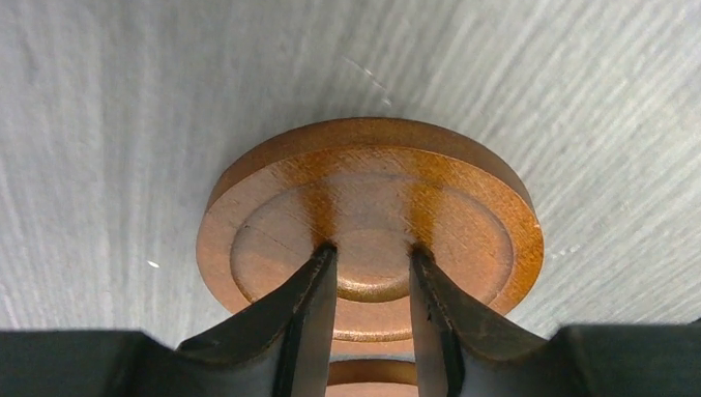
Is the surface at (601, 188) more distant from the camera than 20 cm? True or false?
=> False
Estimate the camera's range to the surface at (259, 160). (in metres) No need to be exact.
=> 0.12 m
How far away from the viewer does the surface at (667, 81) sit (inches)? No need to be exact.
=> 4 in
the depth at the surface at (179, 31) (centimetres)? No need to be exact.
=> 10 cm
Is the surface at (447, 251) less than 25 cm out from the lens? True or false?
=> True
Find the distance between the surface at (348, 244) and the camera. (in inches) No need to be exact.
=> 6 in
